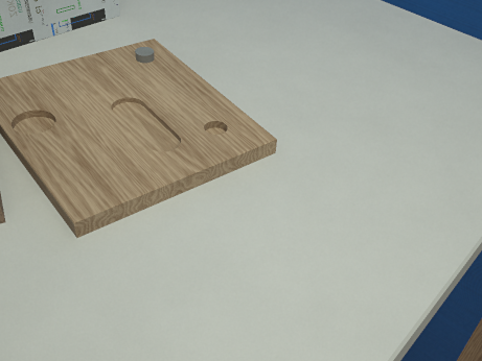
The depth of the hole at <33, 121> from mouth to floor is 0.6 cm.
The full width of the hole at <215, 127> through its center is 1.6 cm.
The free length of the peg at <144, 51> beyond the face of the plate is 0.6 cm.
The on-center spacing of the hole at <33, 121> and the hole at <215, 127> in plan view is 12.2 cm.
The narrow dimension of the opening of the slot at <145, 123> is 2.4 cm.
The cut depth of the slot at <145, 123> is 0.4 cm.
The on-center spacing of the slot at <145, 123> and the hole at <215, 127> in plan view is 4.9 cm.
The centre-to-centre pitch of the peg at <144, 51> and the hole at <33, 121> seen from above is 11.2 cm.
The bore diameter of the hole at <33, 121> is 2.8 cm.
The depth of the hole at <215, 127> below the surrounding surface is 0.6 cm.
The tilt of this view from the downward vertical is 49 deg.
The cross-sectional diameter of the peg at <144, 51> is 1.5 cm.
